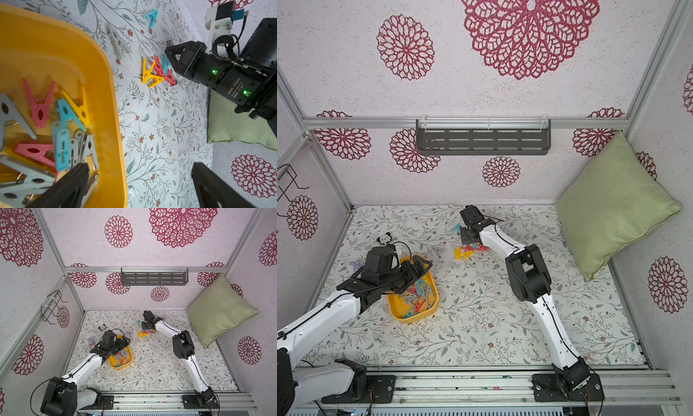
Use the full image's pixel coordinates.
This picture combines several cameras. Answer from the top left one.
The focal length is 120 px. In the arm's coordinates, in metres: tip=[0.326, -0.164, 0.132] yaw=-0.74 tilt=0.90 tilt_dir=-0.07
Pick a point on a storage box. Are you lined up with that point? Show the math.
Storage box: pixel (111, 108)
Where the gripper would land if lowered straight down: (90, 141)
Gap right in the picture ≈ 0.009 m
Gap up in the picture ≈ 0.046 m
Picture right, in the arm's axes = (cos(yaw), sin(yaw)) = (cos(-0.74), sin(-0.74)) = (0.738, -0.674)
Picture up, in the arm's axes = (-sin(yaw), cos(yaw)) = (0.674, 0.738)
Move = gap right * picture right + gap up * picture up = 0.009 * (0.738, -0.674) + 0.046 * (0.674, 0.738) = (0.038, 0.028) m
New position = tip + move = (0.326, -0.164) + (0.038, 0.028) = (0.364, -0.136) m
Distance to move = sqrt(0.038^2 + 0.028^2) = 0.047 m
Lined up (within 0.02 m)? 0.047 >= 0.02, so no
